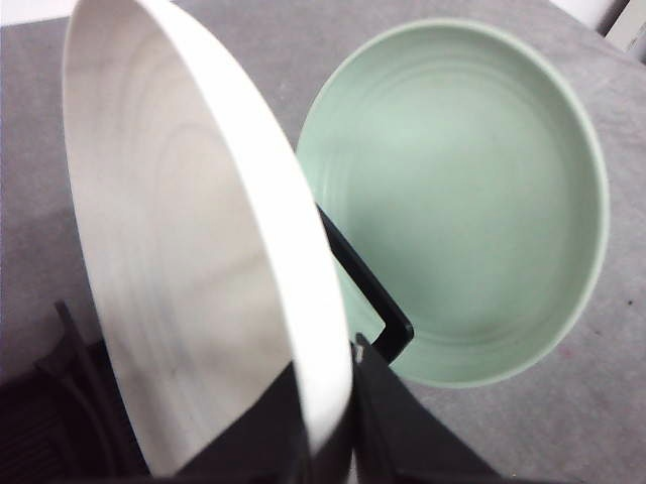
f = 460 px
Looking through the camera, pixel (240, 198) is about 144 millimetres away.
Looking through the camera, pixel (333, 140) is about 302 millimetres away.
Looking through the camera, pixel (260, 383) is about 153 millimetres away.
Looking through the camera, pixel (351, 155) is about 301 millimetres away.
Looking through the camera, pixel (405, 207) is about 286 millimetres away.
